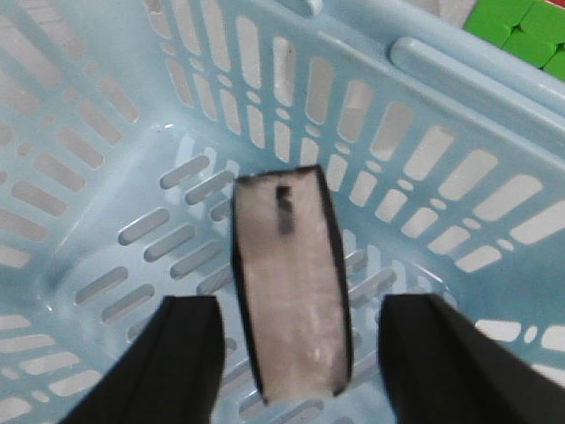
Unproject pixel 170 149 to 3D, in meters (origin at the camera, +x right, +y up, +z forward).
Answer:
(-0.081, 0.045, 0.355)

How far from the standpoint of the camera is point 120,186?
0.348m

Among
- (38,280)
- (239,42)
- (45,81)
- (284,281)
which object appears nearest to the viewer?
(284,281)

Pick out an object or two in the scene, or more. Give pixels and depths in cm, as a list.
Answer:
- basket [104,171]: 33.5 cm
- tissue [289,292]: 12.1 cm

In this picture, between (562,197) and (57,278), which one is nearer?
(562,197)

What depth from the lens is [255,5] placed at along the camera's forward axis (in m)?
0.200

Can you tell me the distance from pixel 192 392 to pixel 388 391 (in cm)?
4.3

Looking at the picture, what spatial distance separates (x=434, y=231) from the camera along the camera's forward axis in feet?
0.935

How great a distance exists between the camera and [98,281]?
0.330m

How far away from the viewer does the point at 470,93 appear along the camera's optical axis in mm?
175

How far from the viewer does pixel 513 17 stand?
0.297 m

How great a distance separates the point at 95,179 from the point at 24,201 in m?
0.055

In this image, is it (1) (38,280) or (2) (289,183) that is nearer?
(2) (289,183)

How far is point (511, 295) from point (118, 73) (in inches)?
9.98

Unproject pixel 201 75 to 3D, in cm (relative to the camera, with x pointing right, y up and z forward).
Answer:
(-4.7, 7.9, 28.3)

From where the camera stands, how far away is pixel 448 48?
0.171 m

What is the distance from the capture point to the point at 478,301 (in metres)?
0.304

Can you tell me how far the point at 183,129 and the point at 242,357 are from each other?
165 mm
